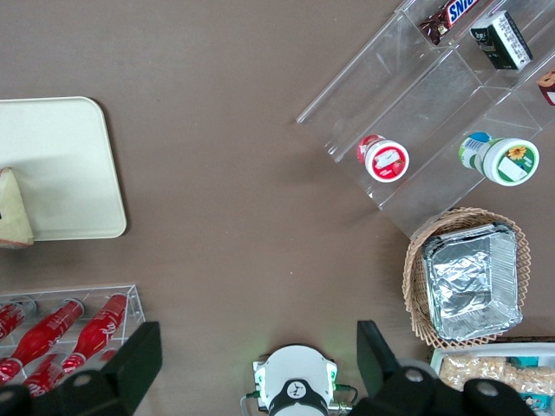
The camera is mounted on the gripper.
- Who is nearer to the camera, the spot at pixel (401, 76) or the spot at pixel (94, 289)?
- The closer one is the spot at pixel (401, 76).
- Tell me how far into the scene the spot at pixel (469, 306) sits, measured from the camera.
- Looks like 24.3 inches.
- distance camera the spot at pixel (192, 189)
- It's about 24.7 inches away.
- I want to know how far the spot at pixel (235, 294) is from the camera.
- Roughly 27.7 inches from the viewpoint.
- How long would a straight line from the spot at pixel (235, 294) to the spot at pixel (469, 306) be?
- It's about 17.3 inches.
- Estimate the distance from the camera to the spot at pixel (268, 276).
- About 27.1 inches.
